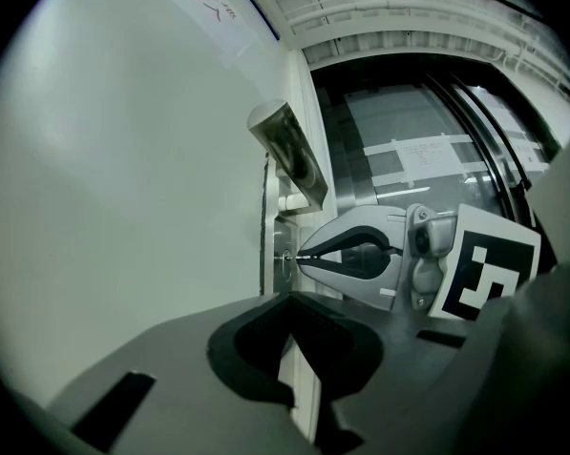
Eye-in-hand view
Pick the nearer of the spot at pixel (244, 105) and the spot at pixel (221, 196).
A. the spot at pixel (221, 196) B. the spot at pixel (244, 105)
A.
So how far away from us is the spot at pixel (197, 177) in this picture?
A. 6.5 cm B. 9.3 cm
B.
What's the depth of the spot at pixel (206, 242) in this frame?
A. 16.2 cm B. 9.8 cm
B.
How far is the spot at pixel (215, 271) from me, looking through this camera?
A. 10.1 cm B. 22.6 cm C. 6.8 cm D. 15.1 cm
A.
